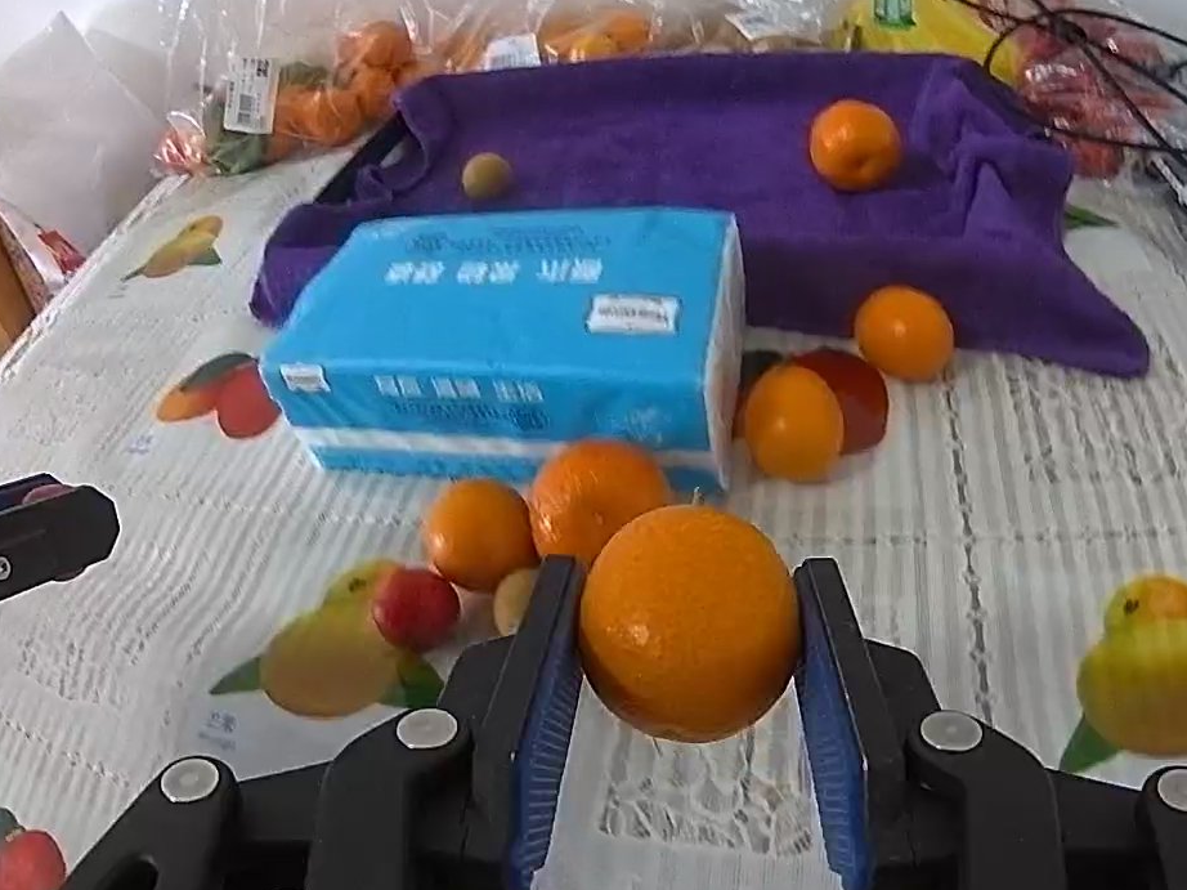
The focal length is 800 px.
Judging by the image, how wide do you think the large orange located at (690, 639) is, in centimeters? ~3cm.
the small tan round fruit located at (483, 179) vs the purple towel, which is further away The small tan round fruit.
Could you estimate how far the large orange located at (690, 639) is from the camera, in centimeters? ~9cm.
